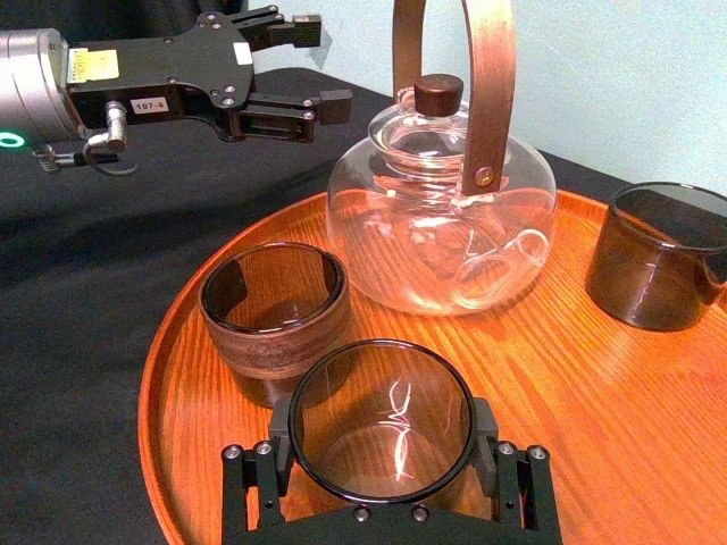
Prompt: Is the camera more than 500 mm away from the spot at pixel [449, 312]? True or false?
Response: False

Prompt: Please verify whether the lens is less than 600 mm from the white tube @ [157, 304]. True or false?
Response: Not in frame

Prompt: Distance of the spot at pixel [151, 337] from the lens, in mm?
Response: 281

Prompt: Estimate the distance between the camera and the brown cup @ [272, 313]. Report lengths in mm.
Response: 267

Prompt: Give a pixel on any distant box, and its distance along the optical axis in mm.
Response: No distant box in this image

